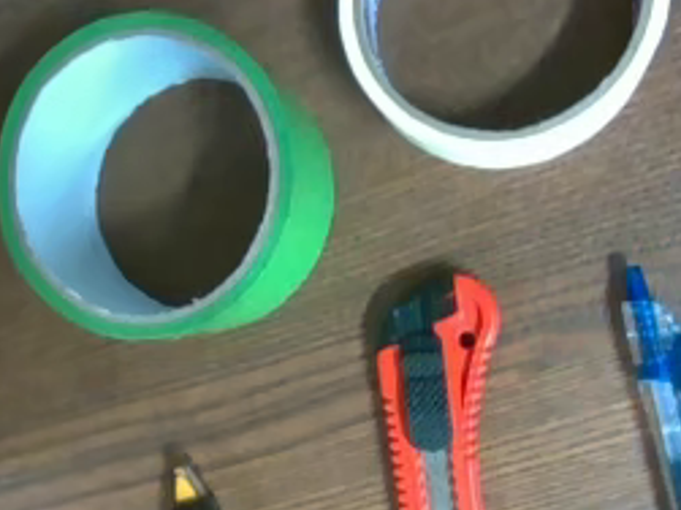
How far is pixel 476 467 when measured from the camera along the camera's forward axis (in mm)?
265

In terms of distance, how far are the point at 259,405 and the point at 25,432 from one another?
87mm

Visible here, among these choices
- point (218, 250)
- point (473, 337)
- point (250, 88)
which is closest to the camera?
point (250, 88)

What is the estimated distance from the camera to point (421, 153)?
27.9 cm

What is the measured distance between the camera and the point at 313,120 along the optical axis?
280 mm

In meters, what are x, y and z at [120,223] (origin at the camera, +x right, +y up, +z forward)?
(-0.074, 0.010, 0.298)

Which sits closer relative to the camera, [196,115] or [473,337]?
[473,337]

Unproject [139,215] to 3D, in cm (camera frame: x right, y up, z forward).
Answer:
(-6.8, 1.3, 29.7)

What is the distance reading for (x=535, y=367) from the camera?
0.880 feet

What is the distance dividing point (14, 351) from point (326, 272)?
11.6 cm

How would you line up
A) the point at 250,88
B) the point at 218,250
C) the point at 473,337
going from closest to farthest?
the point at 250,88 < the point at 473,337 < the point at 218,250

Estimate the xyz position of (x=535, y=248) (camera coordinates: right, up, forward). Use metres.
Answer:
(0.059, 0.002, 0.270)

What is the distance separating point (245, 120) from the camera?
29.1 centimetres

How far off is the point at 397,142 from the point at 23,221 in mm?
115

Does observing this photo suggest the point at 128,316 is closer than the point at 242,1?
Yes

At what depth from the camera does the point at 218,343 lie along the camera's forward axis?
11.39 inches

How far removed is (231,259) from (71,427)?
82mm

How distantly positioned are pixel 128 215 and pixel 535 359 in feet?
0.465

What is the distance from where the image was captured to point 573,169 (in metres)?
0.269

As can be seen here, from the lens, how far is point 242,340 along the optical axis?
0.288 m

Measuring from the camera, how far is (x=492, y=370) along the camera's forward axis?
0.271 metres

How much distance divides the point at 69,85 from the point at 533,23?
5.47 inches
